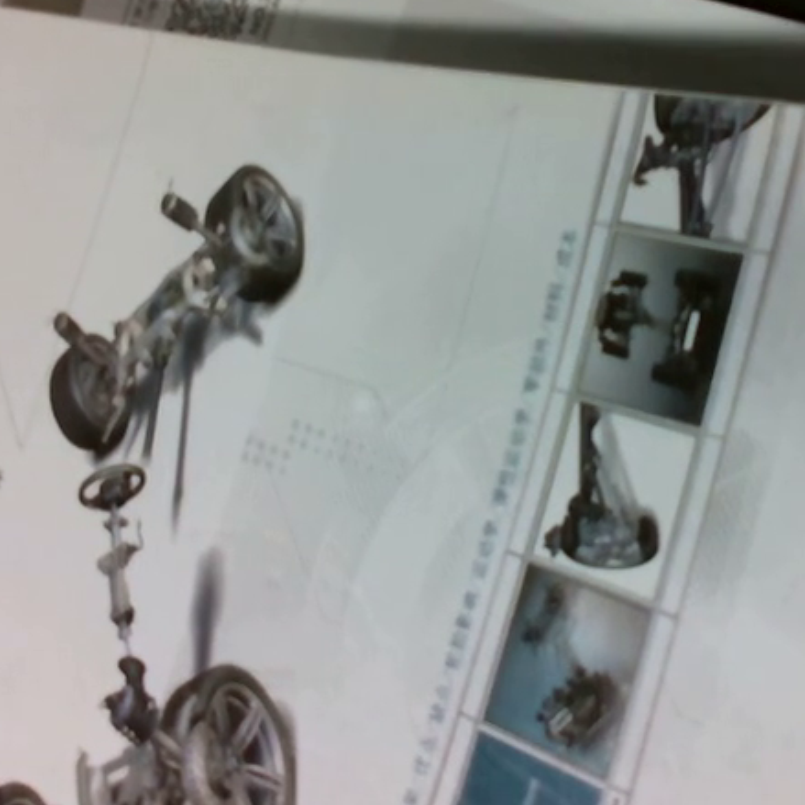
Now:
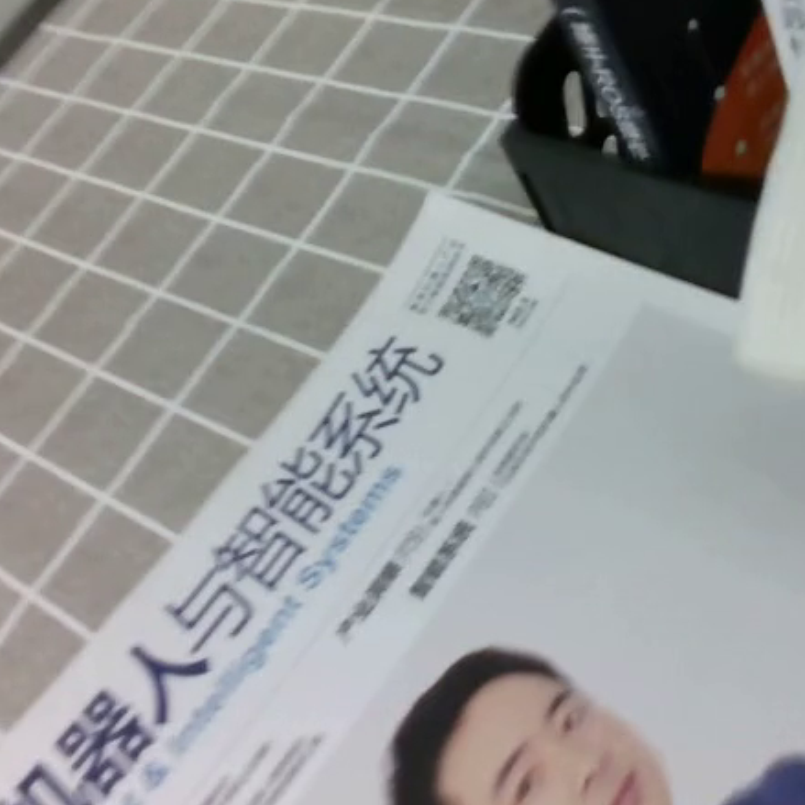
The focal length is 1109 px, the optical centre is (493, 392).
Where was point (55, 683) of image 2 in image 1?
out of view
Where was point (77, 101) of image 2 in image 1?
out of view
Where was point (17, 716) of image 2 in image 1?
out of view
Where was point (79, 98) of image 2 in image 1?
out of view
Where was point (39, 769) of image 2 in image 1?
out of view
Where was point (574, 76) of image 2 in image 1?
out of view
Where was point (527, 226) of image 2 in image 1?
out of view
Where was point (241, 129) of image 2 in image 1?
out of view
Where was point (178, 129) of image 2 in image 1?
out of view
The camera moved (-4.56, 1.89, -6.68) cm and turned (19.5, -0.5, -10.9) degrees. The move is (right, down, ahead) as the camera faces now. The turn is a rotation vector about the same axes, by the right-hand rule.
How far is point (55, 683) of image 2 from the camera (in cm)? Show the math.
Same point in image 1: out of view, so can't triangulate
Depth by eye ≈ 31.0 cm
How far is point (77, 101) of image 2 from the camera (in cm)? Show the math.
Same point in image 1: out of view, so can't triangulate
Depth by eye ≈ 46.3 cm
